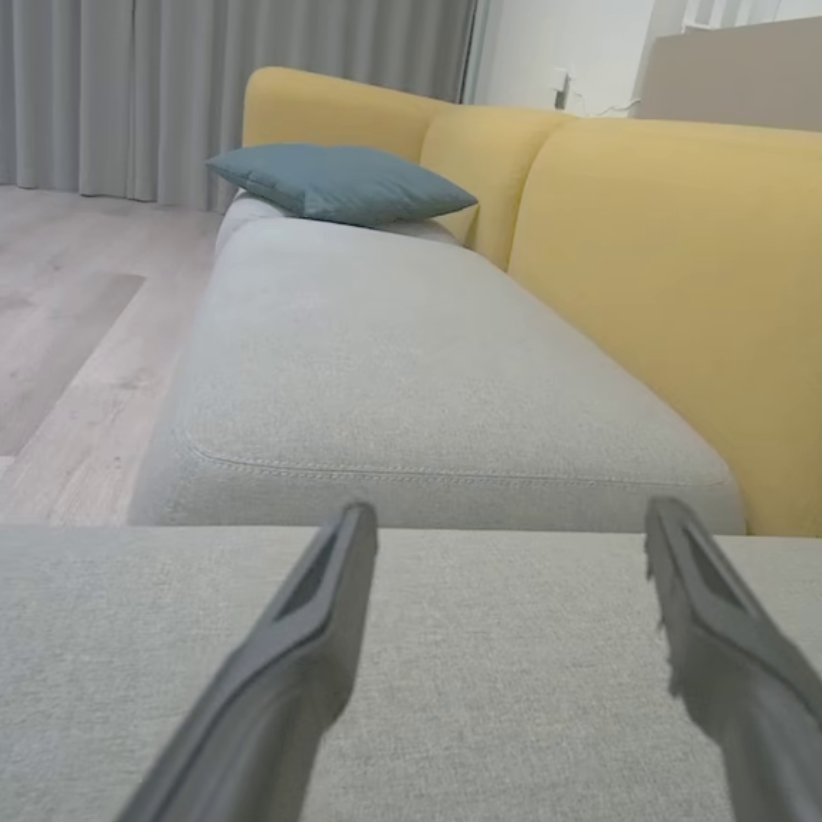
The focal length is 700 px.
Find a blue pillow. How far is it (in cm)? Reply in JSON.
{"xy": [331, 183], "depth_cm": 151.1}
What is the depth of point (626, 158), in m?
1.112
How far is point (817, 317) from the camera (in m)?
0.676
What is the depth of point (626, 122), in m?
1.252
